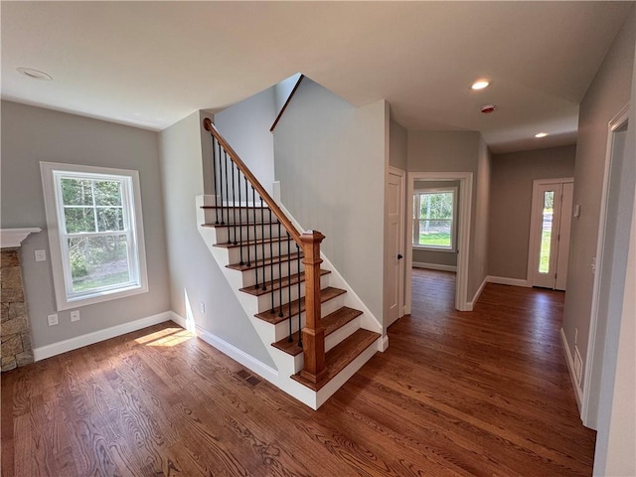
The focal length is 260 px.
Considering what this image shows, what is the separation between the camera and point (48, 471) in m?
1.51

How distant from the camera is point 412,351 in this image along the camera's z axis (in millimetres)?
2734

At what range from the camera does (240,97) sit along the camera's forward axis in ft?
7.92

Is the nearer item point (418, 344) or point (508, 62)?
point (508, 62)

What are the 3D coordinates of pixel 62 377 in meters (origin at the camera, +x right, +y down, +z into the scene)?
(-2.32, 1.26, 2.36)

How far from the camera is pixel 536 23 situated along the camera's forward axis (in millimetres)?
1450

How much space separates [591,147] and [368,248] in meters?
1.94

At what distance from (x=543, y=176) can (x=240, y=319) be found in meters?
5.55

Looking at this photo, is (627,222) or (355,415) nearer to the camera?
(627,222)

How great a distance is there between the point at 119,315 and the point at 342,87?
3.53 meters

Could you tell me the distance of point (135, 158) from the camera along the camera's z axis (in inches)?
124

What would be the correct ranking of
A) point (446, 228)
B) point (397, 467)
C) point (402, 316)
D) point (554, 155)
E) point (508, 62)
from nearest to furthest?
point (397, 467), point (508, 62), point (402, 316), point (554, 155), point (446, 228)

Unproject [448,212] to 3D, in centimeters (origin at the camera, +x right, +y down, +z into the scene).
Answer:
(317, -64, 630)

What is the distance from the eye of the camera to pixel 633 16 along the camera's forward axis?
4.33 ft

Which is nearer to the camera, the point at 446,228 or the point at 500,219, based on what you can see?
the point at 500,219

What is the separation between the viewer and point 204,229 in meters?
2.76

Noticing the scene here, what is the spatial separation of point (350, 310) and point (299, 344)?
883 mm

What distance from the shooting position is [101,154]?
2898 mm

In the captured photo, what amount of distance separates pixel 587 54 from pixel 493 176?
3688 mm

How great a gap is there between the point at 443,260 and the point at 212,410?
19.3 ft

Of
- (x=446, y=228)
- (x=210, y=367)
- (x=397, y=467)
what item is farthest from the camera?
(x=446, y=228)

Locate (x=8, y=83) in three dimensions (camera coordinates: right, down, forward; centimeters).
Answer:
(-244, -122, 205)

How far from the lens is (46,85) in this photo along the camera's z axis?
82.8 inches
